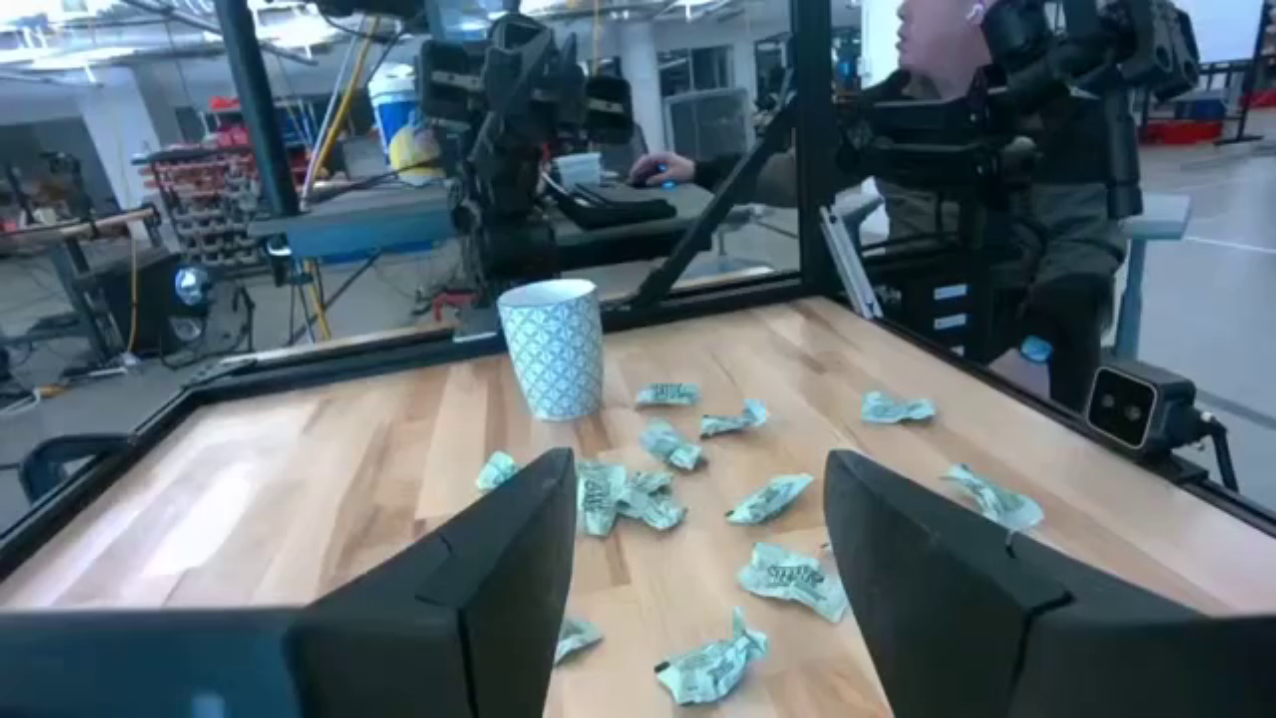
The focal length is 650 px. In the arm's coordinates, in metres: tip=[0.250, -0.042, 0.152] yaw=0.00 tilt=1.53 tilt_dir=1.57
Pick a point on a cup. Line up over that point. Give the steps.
Cup: at (551, 322)
Spot straight below the gripper: below the image
Gap right in the image ≈ -0.091 m
Gap up in the image ≈ 0.377 m
Image right, in the arm's axes = (cos(yaw), sin(yaw)) = (cos(0.00), sin(0.00)) = (1.000, 0.000)
Image up, in the arm's axes = (-sin(yaw), cos(yaw)) = (0.000, 1.000)
Move = gap right × image right + gap up × image up = -0.091 × (1.000, 0.000) + 0.377 × (0.000, 1.000) = (-0.091, 0.377) m
New position = tip + move = (0.250, -0.042) + (-0.091, 0.377) = (0.159, 0.335) m
Distance to move = √((-0.091)² + 0.377²) = 0.388 m
Lined up already (within 0.02 m)? 0.388 ≥ 0.02, so no
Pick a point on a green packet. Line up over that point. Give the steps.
Green packet: at (772, 497)
Spot straight below the gripper: below the image
Gap right in the image ≈ 0.049 m
Gap up in the image ≈ 0.230 m
Image right, in the arm's axes = (cos(yaw), sin(yaw)) = (cos(0.00), sin(0.00)) = (1.000, 0.000)
Image up, in the arm's axes = (-sin(yaw), cos(yaw)) = (0.000, 1.000)
Move = gap right × image right + gap up × image up = 0.049 × (1.000, 0.000) + 0.230 × (0.000, 1.000) = (0.049, 0.230) m
New position = tip + move = (0.250, -0.042) + (0.049, 0.230) = (0.299, 0.188) m
Distance to move = √(0.049² + 0.230²) = 0.235 m
Lined up already (within 0.02 m)? 0.235 ≥ 0.02, so no
